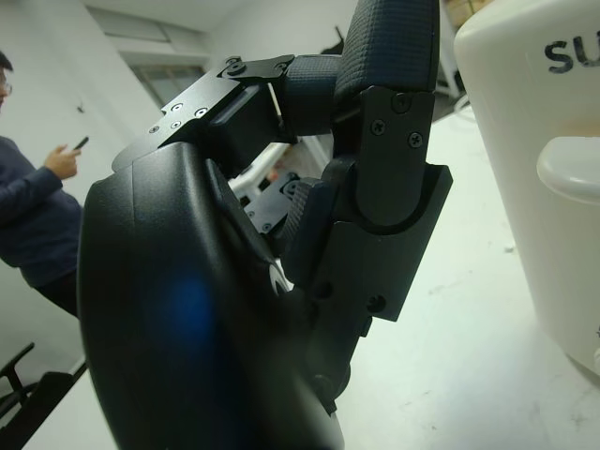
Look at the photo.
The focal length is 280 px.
Guess how far point column 474, row 94 is from the lens.
1. 0.9 cm 2. 4.1 cm 3. 8.8 cm 4. 1.9 cm
3
What's the depth of point column 506, row 285 in this frame?
1. 29.1 cm 2. 17.0 cm
2
depth from camera for point column 532, row 246
1. 10.4 cm 2. 15.4 cm
1
distance from camera to point column 539, row 92?
1. 3.1 cm 2. 6.7 cm
2
Depth to point column 558, row 370, please.
1. 7.3 cm 2. 4.3 cm 3. 12.4 cm 4. 2.6 cm
3
